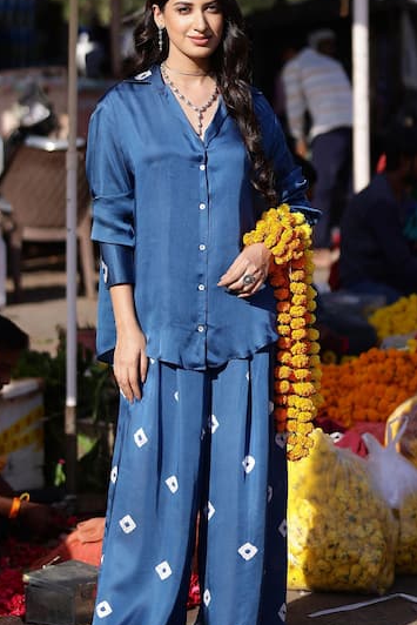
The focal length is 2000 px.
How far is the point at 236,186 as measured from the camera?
564 cm

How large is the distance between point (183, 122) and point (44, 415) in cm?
402

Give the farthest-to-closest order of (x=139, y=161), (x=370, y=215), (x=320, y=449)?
(x=370, y=215), (x=320, y=449), (x=139, y=161)

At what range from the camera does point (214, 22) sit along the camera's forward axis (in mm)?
5557

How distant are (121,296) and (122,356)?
0.17m

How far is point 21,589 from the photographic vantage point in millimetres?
7151

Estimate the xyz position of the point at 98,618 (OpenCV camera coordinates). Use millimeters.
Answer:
(-314, 869, 5662)

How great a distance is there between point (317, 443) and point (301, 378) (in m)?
1.72

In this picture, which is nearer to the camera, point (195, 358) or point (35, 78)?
point (195, 358)

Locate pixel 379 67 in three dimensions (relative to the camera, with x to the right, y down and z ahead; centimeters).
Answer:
(181, -258, 2113)

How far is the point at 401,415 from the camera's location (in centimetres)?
832

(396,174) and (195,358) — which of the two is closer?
(195,358)

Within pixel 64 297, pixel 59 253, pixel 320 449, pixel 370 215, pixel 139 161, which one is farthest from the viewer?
pixel 59 253

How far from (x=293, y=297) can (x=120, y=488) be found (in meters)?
0.75

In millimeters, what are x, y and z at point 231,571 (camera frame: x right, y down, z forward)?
(67, 739, 5691)

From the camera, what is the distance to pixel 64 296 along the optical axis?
54.5ft

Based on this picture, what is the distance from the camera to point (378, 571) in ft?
23.7

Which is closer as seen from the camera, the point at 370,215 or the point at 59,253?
the point at 370,215

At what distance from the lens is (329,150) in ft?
60.0

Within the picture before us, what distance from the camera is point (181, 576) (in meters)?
5.65

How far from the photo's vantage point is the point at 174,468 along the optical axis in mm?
5598

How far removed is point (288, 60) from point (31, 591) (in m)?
13.6

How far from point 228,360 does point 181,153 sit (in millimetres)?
600
